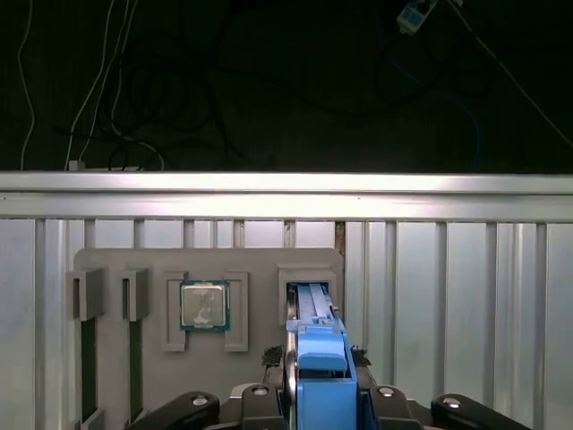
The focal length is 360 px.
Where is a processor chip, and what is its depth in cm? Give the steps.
Pixel: (203, 297)
Edges: (204, 280), (204, 330)
Size in the image = 330 - 280 = 50 px
Physical size ≈ 3.7 cm
Distance = focal length * physical size / size in the image = 360 * 3.7 / 50 = 26.6 cm
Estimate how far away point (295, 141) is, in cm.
111.2
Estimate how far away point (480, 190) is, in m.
0.276
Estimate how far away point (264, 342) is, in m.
0.270
